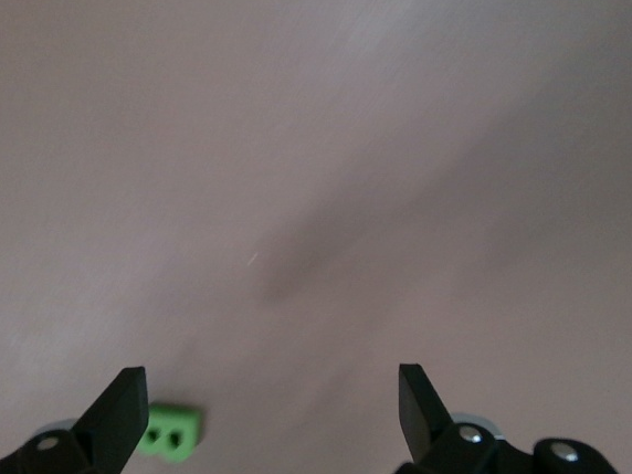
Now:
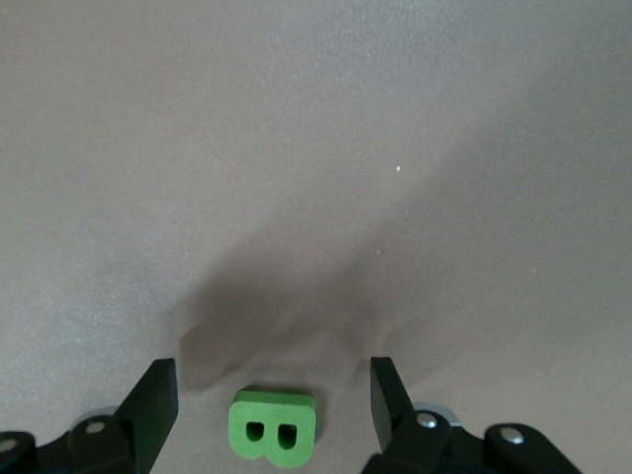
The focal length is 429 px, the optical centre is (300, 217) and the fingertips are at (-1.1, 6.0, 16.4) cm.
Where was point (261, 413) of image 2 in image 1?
[157, 423]
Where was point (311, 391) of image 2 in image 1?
[194, 407]
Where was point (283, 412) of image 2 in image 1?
[173, 422]
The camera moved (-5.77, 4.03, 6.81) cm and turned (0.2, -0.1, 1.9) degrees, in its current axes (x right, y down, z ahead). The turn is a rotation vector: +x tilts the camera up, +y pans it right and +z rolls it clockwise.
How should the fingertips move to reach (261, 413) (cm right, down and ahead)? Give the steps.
In image 1: (157, 423)
Lens distortion: small
With the camera's turn undone = (157, 423) rotated by (-0.2, 0.1, -1.9) degrees = (165, 429)
Shift in x = 165 - 261 = -96 px
Pixels from centre = 165 - 300 = -135 px
Depth = (focal length · move right - pixels from centre · move ahead) / shift = (429 · (-5.77) - (-135) · 6.81) / (-96) = (-2475.33 - (-919.35)) / (-96) = -1555.98 / (-96) = 16.2 cm
Right of the camera = (x - centre x) · depth / focal length = (261 - 300) · 16.2 / 429 = -1.5 cm
Down from the camera = (y - centre y) · depth / focal length = (413 - 217) · 16.2 / 429 = 7.4 cm
Offset = (right, down, depth) - fingertips = (-1.5, 7.4, 16.2) - (-1.1, 6.0, 16.4) = (-0.4, 1.4, -0.2) cm
Between the fingers? maybe
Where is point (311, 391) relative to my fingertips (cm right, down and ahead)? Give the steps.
In image 1: (194, 407)
Lens distortion: small
With the camera's turn undone = (194, 407) rotated by (-0.2, 0.1, -1.9) degrees = (201, 412)
Shift in x = 201 - 311 = -110 px
Pixels from centre = 201 - 300 = -99 px
Depth = (focal length · move right - pixels from centre · move ahead) / shift = (429 · (-5.77) - (-99) · 6.81) / (-110) = (-2475.33 - (-674.19)) / (-110) = -1801.14 / (-110) = 16.4 cm
Right of the camera = (x - centre x) · depth / focal length = (311 - 300) · 16.4 / 429 = 0.4 cm
Down from the camera = (y - centre y) · depth / focal length = (391 - 217) · 16.4 / 429 = 6.7 cm
Offset = (right, down, depth) - fingertips = (0.4, 6.7, 16.4) - (-1.1, 6.0, 16.4) = (1.5, 0.7, 0.0) cm
Between the fingers? yes
